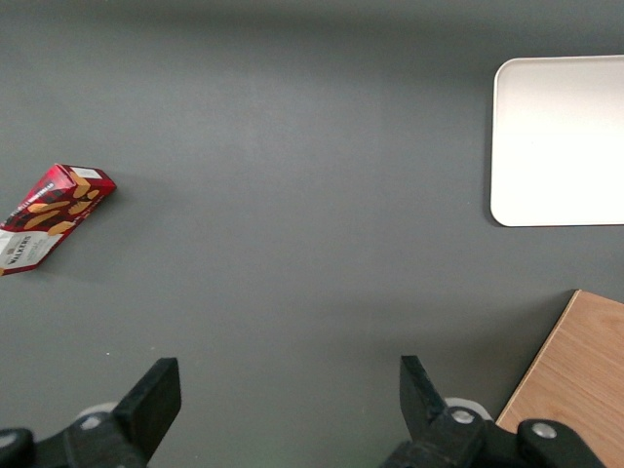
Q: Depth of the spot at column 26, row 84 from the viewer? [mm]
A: 617
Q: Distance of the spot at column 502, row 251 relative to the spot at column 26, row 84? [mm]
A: 835
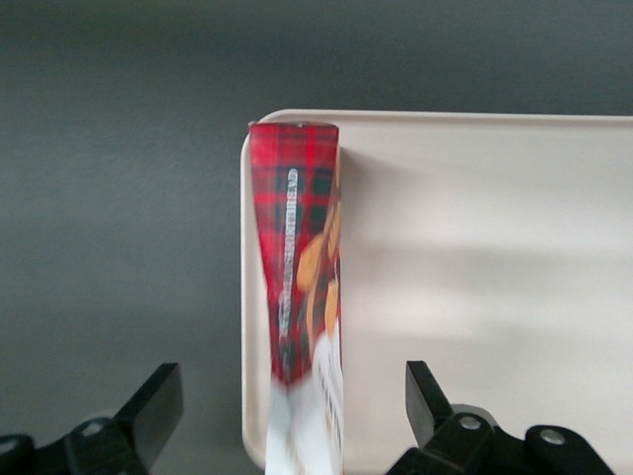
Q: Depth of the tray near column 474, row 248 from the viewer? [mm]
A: 278
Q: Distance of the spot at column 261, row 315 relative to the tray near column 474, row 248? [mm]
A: 164
